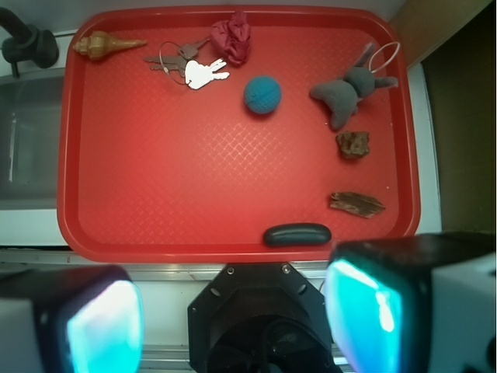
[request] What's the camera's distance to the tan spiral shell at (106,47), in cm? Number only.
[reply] 29.2
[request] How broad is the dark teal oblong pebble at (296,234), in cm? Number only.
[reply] 2.3
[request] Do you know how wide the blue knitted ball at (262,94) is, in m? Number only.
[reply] 0.039
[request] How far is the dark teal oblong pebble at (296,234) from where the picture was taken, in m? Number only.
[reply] 0.270
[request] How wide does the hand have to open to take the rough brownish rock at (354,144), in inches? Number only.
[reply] 1.3
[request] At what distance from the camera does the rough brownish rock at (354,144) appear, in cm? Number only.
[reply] 26.8
